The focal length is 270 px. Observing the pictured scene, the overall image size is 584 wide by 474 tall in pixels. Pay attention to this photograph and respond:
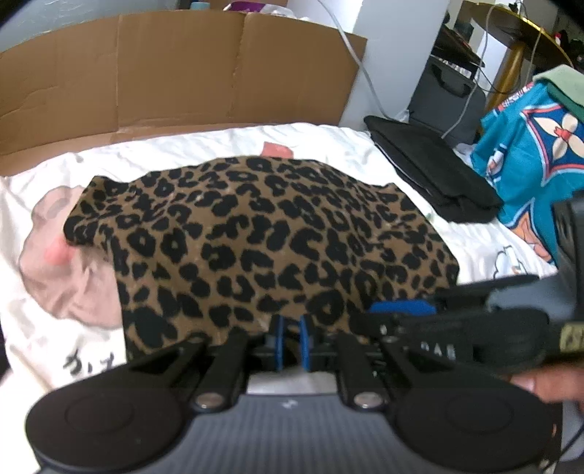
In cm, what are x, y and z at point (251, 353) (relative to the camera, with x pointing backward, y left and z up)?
(-9.1, 1.4, -3.5)

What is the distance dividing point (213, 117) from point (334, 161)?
9.44 inches

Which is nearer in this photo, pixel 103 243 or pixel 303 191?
pixel 103 243

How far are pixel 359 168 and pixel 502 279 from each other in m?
0.282

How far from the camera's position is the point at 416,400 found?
0.170 feet

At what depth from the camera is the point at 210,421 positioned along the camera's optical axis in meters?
0.051

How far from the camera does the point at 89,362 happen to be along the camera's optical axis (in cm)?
13.1

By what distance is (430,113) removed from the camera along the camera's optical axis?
0.725 m

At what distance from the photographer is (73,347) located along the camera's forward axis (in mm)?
131

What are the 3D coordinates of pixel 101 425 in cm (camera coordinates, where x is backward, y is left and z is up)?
(-4.1, 4.3, -3.9)

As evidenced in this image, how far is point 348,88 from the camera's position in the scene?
45.4cm

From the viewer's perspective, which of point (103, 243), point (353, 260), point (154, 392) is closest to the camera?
point (154, 392)

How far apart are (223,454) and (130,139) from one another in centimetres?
47.0

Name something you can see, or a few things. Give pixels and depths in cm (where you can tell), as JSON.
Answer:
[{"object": "black bag", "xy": [430, 168], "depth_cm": 39.9}, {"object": "flattened cardboard box", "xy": [183, 73], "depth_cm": 34.9}, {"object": "leopard-print garment", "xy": [263, 240], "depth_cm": 20.2}, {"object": "teal cartoon cloth", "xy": [529, 153]}, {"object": "white printed sheet", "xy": [219, 142], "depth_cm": 35.6}]

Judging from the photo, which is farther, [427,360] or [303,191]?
[303,191]

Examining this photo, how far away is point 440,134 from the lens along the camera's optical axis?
76.8 centimetres

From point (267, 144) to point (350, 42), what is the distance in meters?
0.265

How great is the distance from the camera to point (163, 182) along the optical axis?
0.228 meters
